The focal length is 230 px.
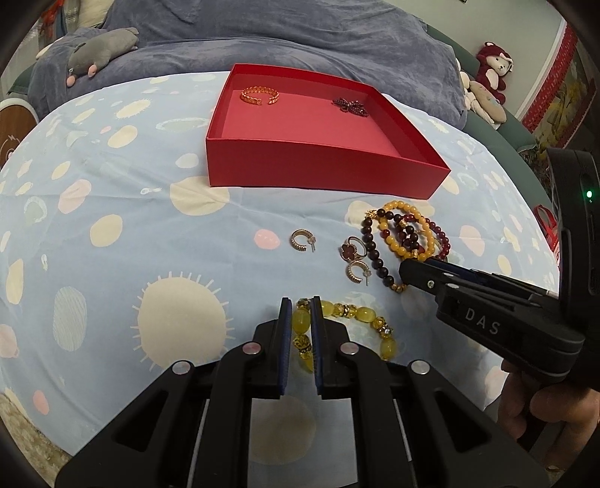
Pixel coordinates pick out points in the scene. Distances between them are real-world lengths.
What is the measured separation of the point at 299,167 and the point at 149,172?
0.144 m

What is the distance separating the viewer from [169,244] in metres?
0.148

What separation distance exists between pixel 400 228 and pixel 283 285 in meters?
0.120

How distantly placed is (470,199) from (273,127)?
1.010 feet

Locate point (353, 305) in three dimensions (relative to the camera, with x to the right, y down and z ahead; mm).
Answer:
(37, 43, 154)

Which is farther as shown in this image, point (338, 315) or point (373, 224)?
point (373, 224)

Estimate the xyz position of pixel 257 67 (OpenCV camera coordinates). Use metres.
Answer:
(-0.066, -0.273, 0.277)

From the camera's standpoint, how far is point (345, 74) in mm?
735

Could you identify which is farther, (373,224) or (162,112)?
(162,112)

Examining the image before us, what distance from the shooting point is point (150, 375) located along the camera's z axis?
100mm

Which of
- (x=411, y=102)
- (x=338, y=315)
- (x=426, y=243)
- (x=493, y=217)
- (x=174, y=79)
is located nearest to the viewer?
(x=338, y=315)

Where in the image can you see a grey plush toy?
[101, 47]

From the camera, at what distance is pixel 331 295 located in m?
0.157

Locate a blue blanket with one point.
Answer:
(262, 33)

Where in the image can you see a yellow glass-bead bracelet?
[365, 313]

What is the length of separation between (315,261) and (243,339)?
7.6 centimetres

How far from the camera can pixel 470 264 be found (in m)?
0.205

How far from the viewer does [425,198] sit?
9.41 inches

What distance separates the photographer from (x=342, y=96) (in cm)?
34.0

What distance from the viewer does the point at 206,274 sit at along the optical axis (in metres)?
0.144
